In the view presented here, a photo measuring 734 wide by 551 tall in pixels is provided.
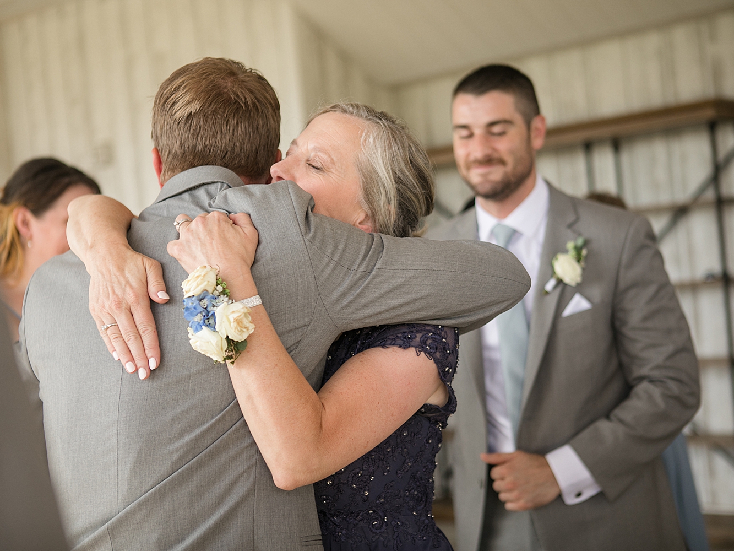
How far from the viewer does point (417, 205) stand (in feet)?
4.93

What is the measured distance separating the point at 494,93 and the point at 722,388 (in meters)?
3.78

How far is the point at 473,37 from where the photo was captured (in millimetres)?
5326

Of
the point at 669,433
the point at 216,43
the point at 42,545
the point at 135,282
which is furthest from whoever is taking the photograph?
the point at 216,43

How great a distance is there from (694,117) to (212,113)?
4.66m

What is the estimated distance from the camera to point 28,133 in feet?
19.0

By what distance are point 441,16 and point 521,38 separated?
722mm

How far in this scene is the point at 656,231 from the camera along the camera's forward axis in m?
5.35

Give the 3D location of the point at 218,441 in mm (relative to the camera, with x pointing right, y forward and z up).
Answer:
(-238, 1049, -265)

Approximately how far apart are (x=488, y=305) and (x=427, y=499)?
0.43 m

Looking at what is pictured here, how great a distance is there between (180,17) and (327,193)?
176 inches

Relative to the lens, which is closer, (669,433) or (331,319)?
(331,319)

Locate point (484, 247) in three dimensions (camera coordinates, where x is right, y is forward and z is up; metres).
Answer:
(0.23, 1.28, 0.05)

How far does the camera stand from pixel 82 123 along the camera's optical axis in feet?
18.6

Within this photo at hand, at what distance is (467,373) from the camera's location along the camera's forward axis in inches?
89.6

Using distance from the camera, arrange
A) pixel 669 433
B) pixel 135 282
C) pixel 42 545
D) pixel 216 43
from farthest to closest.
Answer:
1. pixel 216 43
2. pixel 669 433
3. pixel 135 282
4. pixel 42 545

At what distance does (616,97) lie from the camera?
5.46 metres

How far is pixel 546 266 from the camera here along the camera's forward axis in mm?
2253

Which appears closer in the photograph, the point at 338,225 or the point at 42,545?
the point at 42,545

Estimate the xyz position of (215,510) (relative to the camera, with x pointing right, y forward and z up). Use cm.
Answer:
(-24, 106, -38)

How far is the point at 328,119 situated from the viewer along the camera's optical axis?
1464mm

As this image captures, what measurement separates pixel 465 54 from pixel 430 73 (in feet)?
1.59

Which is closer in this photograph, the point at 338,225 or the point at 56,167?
the point at 338,225
